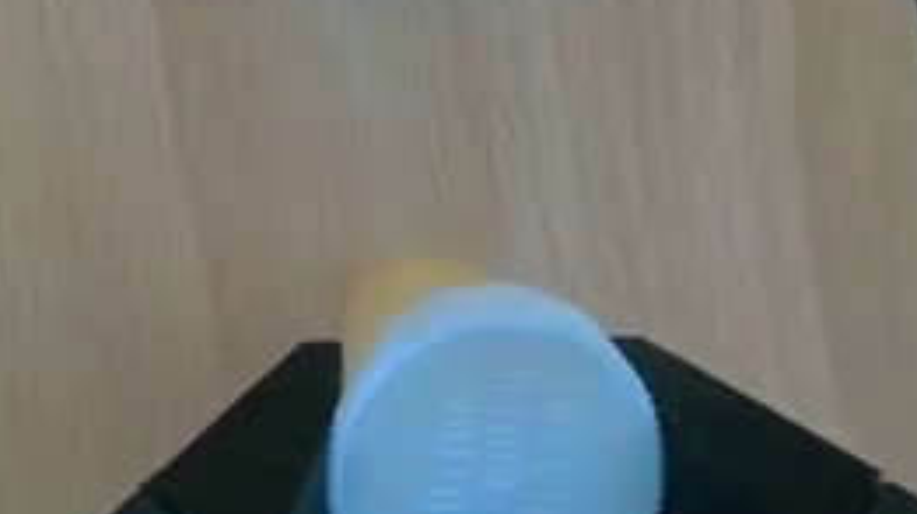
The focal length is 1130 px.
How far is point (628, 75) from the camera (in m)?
0.15
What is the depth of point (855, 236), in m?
0.15
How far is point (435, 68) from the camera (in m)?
0.15
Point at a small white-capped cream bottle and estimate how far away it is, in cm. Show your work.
Pixel: (488, 466)
Edge pixels: (330, 439), (664, 475)
Apparent size = √((664 - 330)² + (475 - 439)²) = 336 px
Physical size ≈ 2.4 cm
Distance from the camera = focal length × physical size / apparent size = 1130 × 2.4 / 336 = 8.1 cm
